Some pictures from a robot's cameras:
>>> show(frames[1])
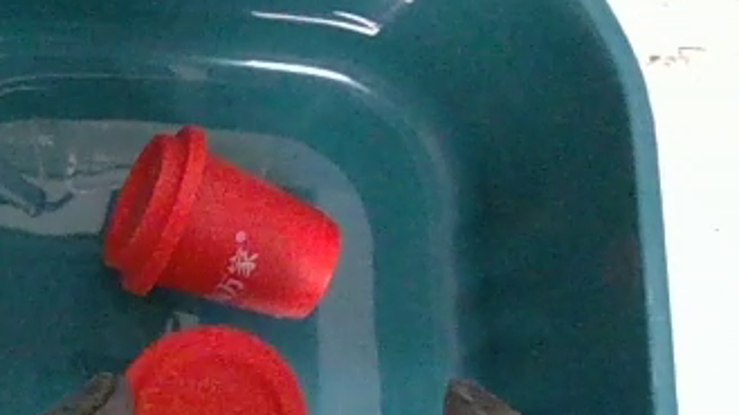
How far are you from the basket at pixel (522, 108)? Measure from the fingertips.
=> 0.087 m in a straight line.
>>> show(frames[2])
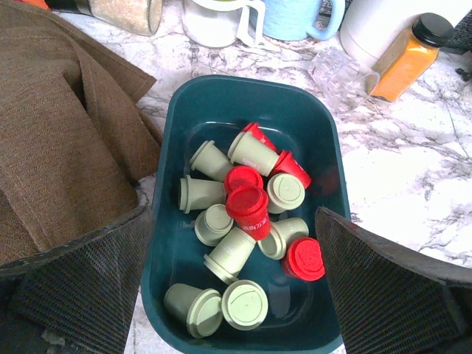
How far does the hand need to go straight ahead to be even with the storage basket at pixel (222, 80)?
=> 0.177 m ahead.
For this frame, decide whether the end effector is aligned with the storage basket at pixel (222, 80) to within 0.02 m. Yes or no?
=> no
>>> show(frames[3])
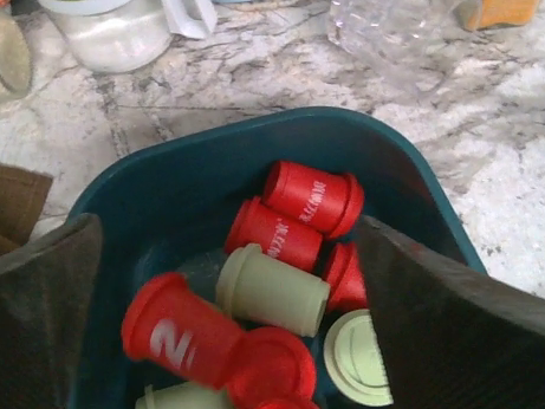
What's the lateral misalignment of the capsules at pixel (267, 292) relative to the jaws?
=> 0.022 m to the right, roughly.
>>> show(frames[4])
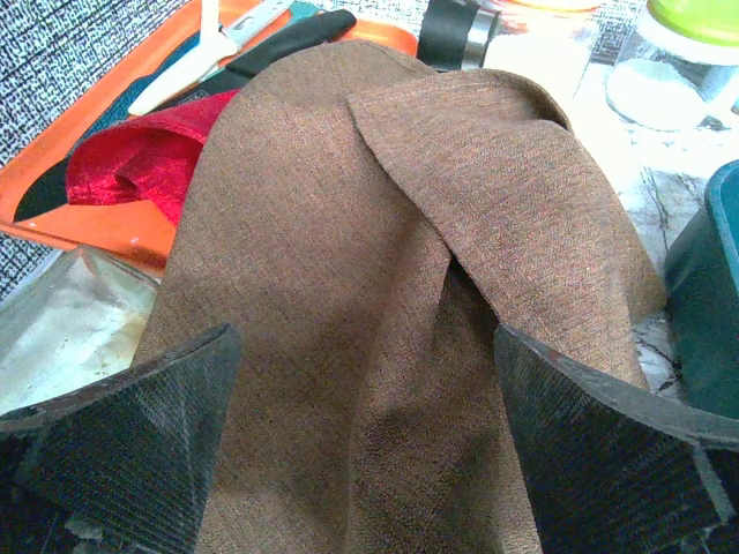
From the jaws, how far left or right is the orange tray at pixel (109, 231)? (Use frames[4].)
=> It comes to 0.147 m to the left.
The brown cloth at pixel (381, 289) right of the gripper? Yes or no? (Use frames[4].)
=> yes
